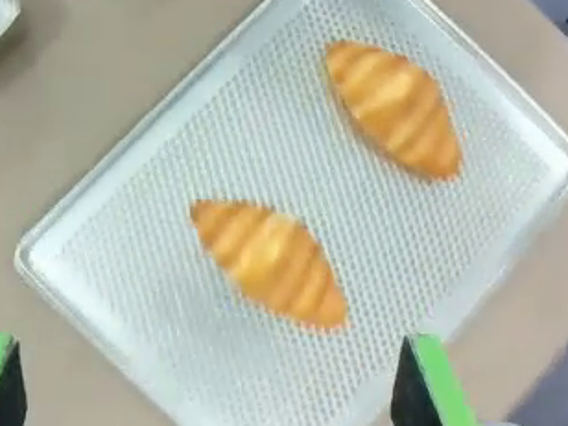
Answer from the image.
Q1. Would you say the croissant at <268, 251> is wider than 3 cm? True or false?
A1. True

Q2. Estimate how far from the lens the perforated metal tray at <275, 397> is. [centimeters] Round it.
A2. About 51 cm

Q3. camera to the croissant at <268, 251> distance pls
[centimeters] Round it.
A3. About 48 cm

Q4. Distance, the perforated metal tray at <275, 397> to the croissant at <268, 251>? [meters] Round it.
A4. About 0.13 m

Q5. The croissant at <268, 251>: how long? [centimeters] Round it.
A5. About 13 cm

